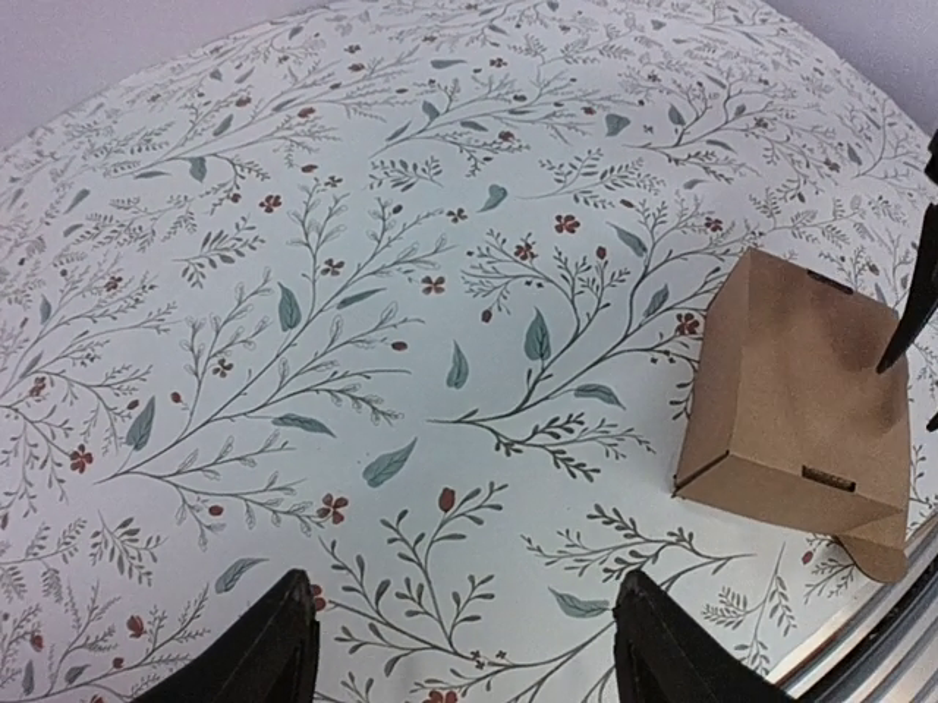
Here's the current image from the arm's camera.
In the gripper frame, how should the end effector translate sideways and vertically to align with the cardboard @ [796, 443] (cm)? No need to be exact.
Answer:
Right by 13 cm, down by 2 cm.
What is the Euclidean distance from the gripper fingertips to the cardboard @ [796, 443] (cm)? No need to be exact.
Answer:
Around 15 cm.
